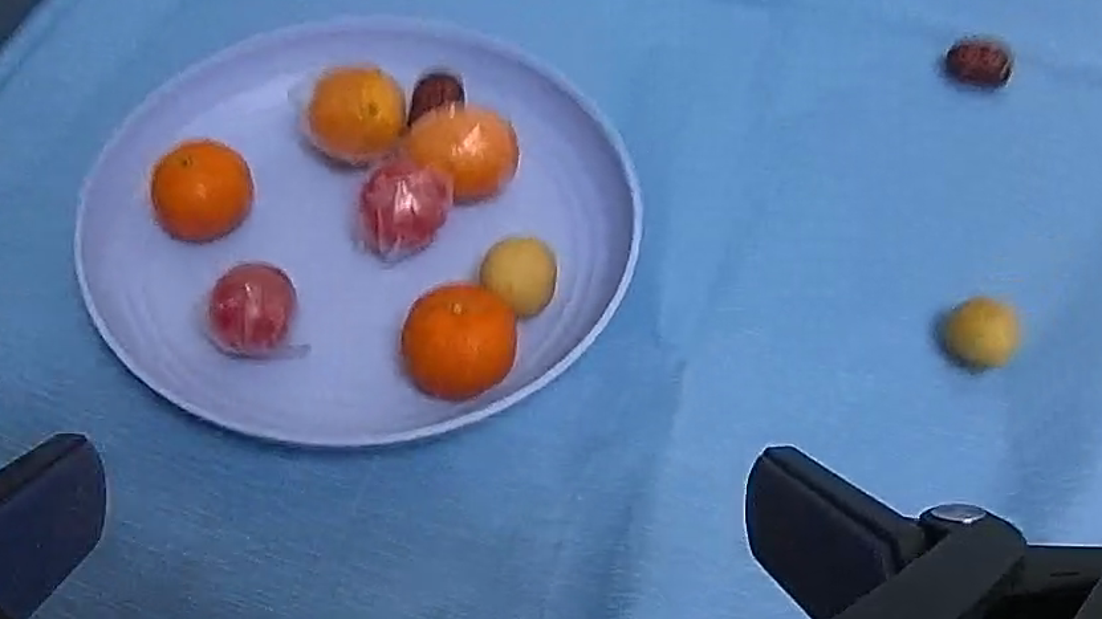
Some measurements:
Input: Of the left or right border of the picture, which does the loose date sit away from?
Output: Left
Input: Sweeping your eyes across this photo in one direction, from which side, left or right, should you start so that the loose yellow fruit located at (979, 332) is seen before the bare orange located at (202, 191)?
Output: Right
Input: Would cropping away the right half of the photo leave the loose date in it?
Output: No
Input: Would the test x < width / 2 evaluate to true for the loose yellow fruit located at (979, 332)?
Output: No
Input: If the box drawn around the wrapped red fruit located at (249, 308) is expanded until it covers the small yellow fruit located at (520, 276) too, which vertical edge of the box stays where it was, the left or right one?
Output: Left
